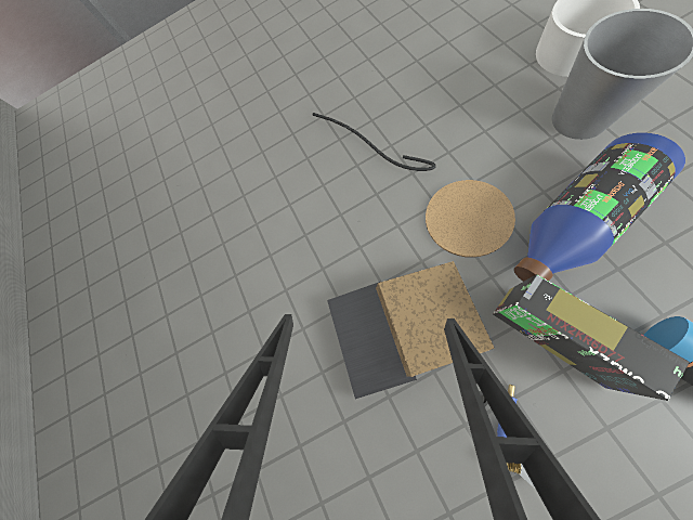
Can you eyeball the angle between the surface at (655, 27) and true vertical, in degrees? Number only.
8
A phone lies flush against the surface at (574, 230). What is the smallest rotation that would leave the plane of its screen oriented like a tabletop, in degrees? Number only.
29
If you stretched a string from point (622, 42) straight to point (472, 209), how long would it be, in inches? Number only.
8.7
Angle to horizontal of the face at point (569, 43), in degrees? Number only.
89
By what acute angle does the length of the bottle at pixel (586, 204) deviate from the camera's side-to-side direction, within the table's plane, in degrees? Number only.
43
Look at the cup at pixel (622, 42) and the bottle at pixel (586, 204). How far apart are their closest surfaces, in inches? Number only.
1.1
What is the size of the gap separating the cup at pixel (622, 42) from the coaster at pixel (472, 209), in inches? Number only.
4.2
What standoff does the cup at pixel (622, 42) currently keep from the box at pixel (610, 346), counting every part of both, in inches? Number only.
7.8
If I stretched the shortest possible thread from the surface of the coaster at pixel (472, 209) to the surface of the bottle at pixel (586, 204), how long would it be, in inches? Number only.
0.7
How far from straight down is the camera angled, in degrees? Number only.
21
